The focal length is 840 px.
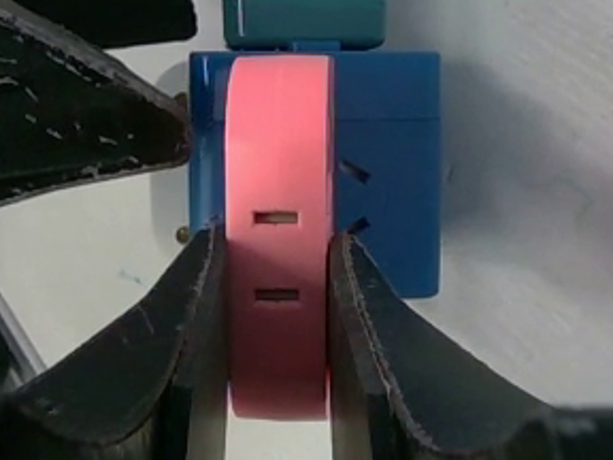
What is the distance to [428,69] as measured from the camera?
19.2 centimetres

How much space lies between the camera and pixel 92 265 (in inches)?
14.47

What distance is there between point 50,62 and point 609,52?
13.1 cm

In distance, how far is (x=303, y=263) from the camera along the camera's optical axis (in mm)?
133

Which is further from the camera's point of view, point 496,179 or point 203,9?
point 203,9

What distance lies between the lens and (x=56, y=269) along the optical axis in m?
0.388

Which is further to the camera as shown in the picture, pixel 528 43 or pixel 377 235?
pixel 528 43

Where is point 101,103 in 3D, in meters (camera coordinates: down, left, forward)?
(-0.025, 0.040, 0.160)

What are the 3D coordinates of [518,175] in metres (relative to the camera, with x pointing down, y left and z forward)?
(-0.015, -0.056, 0.222)

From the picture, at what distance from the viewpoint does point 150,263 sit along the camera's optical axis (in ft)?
1.109

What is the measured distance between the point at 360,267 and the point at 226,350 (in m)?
0.034

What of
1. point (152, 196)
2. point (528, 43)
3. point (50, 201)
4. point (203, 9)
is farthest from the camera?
point (50, 201)

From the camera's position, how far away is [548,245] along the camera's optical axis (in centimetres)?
21.9

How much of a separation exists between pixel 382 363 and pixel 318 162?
4.9 cm

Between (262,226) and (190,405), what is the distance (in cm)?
6.0

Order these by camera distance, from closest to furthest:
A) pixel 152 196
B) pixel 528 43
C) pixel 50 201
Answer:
pixel 528 43, pixel 152 196, pixel 50 201

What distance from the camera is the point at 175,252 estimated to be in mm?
326

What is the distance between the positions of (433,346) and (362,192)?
0.331 feet

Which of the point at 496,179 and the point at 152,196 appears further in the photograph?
the point at 152,196

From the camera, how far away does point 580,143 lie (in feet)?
0.687

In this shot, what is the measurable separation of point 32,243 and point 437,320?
0.229m

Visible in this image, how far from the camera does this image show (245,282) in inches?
4.57

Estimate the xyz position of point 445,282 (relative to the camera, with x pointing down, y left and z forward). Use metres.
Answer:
(0.014, -0.040, 0.242)
